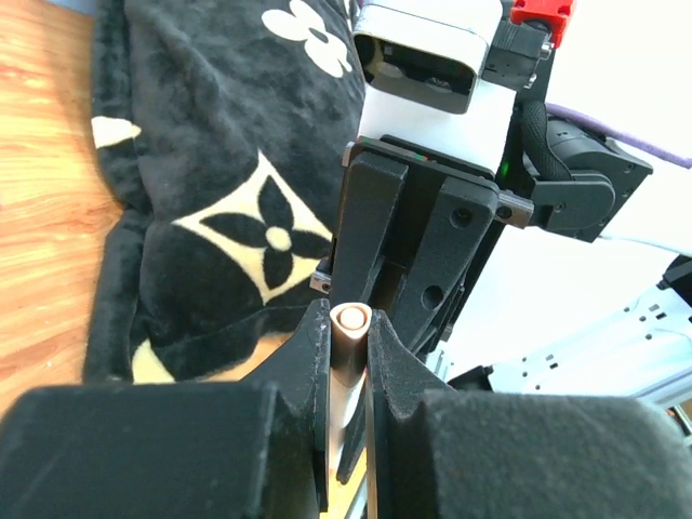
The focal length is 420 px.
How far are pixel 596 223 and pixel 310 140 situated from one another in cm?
26.2

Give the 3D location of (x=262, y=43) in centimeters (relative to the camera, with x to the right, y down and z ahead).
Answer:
(-9.2, -22.4, 42.7)

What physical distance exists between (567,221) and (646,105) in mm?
523

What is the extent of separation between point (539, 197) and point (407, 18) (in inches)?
5.47

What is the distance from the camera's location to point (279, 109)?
40.6cm

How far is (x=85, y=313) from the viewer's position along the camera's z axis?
33.1 cm

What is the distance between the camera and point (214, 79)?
1.305 feet

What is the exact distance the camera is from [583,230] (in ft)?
0.837

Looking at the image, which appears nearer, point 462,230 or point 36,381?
point 462,230

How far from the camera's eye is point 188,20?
1.408ft

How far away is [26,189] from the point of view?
0.358 metres

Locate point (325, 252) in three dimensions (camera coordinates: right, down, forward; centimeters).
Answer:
(-2.5, -1.0, 39.8)

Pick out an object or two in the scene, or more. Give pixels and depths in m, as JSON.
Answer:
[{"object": "pale pink plastic cap", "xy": [351, 319], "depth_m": 0.128}]

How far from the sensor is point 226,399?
0.034 meters

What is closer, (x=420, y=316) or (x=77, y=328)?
(x=420, y=316)

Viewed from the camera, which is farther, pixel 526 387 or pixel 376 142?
pixel 526 387

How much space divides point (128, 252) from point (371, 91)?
0.290 meters

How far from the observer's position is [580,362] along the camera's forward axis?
406 mm
